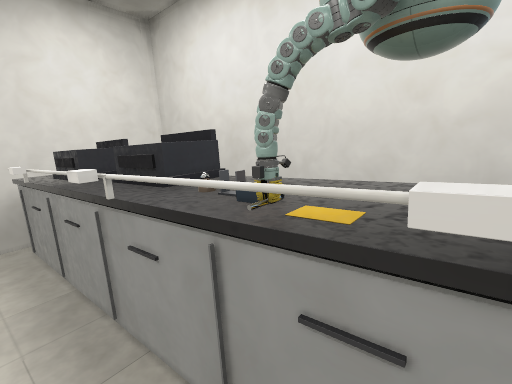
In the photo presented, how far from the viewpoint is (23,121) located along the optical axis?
3368mm

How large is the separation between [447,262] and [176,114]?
4.530 metres

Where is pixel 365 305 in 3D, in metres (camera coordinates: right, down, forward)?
(0.270, 0.280, 0.669)

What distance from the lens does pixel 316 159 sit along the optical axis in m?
3.020

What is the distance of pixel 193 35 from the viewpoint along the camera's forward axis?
12.768ft

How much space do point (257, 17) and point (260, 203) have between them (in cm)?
315.1

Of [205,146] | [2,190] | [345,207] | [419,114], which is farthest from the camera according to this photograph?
[2,190]

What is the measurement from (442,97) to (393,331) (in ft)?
7.416

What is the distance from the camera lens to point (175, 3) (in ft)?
13.152

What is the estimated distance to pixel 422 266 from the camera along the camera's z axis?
543mm

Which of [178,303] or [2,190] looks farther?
[2,190]

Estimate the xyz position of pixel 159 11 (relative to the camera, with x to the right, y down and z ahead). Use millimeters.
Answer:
(-1515, -2834, 4251)

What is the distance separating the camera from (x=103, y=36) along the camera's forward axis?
399.6 centimetres

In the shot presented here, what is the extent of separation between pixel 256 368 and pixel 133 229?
0.895 meters

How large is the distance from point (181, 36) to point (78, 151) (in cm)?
261.8

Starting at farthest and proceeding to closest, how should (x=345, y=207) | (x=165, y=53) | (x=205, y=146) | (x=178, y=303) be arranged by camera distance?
(x=165, y=53) → (x=205, y=146) → (x=178, y=303) → (x=345, y=207)

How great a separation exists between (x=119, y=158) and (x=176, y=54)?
286.2 centimetres

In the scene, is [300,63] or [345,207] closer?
[300,63]

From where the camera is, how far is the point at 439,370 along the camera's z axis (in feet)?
1.925

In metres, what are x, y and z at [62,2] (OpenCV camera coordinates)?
(-2.566, -2.513, 3.590)

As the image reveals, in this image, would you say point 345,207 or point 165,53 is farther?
point 165,53

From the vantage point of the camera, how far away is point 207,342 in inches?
45.68

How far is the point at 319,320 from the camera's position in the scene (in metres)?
0.765
